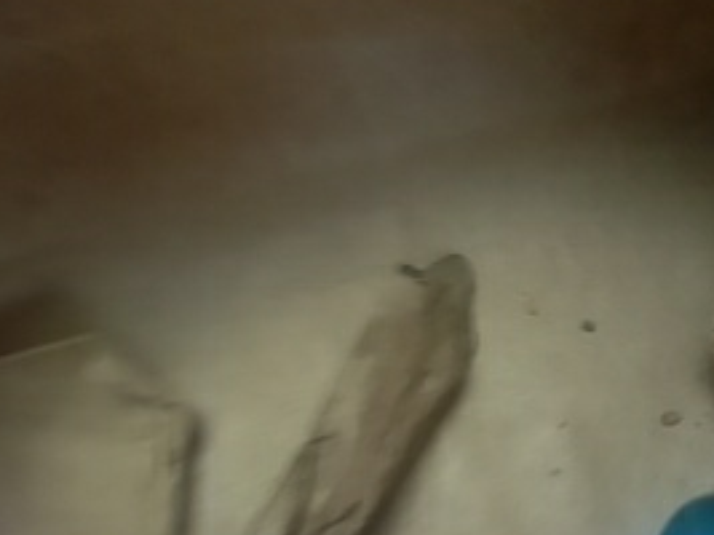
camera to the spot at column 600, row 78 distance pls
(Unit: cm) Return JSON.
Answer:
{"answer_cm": 17.1}
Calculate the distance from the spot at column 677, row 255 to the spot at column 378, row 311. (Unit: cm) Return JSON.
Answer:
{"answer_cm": 5.9}
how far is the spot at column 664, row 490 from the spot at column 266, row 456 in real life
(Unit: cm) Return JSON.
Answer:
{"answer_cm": 7.0}
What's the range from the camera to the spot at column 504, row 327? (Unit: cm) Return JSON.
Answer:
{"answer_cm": 16.8}
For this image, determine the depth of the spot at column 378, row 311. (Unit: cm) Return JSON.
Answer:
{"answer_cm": 15.4}
